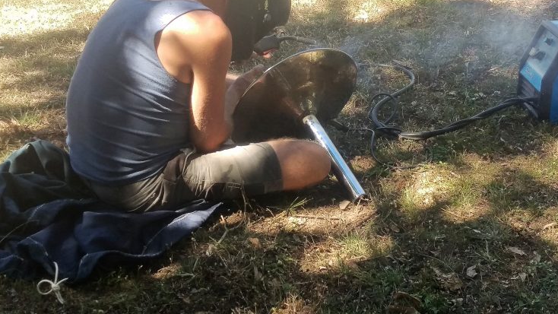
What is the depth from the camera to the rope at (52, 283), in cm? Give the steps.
Opposite edges: (58, 265), (37, 292)
Physical span across the view ≈ 13.5 cm
Apparent span = sqrt((58 - 37)^2 + (292 - 265)^2) = 34 px
Focal length ≈ 660 px
Distance from the camera = focal length * physical span / apparent span = 660 * 13.5 / 34 = 262.1 cm
